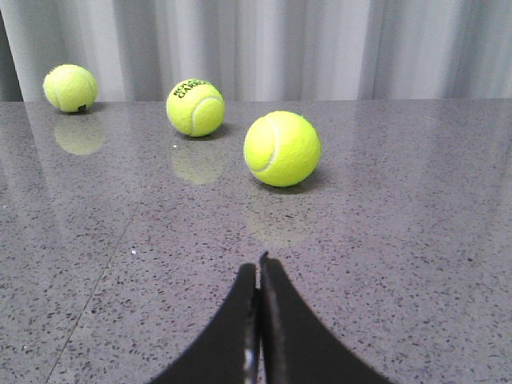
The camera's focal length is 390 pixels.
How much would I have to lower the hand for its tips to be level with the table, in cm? approximately 7.1 cm
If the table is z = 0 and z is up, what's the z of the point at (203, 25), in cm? approximately 11.1 cm
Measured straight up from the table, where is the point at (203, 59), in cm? approximately 6.3 cm
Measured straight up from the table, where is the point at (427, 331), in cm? approximately 0.0 cm
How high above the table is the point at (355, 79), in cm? approximately 3.3 cm
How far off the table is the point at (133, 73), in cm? approximately 4.2 cm
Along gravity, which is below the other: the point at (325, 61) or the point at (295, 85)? the point at (295, 85)
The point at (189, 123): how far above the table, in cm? approximately 2.3 cm
